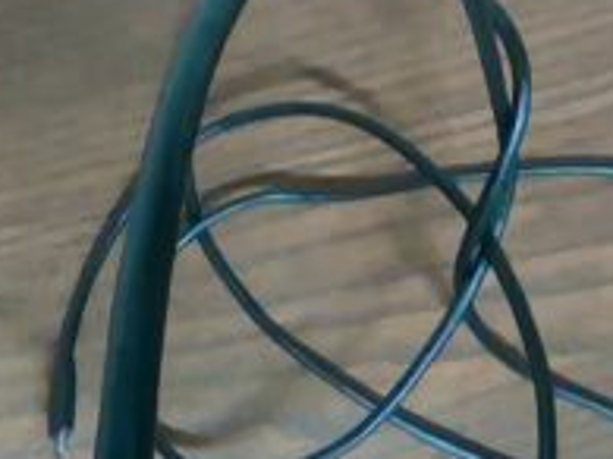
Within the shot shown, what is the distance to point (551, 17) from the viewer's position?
385mm

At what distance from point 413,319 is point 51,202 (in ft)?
0.417

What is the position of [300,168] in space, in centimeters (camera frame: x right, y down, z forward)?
(-0.4, -2.1, 35.7)

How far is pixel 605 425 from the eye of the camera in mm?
362

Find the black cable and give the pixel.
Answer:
(476,275)

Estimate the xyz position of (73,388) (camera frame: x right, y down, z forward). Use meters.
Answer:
(-0.076, 0.052, 0.328)

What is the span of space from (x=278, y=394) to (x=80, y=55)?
134mm

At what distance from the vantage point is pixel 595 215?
37.5 centimetres

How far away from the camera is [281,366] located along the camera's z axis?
1.126 feet

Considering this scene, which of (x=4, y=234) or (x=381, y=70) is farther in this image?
(x=381, y=70)

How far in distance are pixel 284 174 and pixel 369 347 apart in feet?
0.212

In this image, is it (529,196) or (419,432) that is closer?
(419,432)

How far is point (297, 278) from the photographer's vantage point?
350 mm

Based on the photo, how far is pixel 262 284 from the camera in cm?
34.7

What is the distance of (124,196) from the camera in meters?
0.342

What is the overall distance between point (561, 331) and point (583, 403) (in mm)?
25

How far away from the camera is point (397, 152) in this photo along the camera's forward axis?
36.5cm
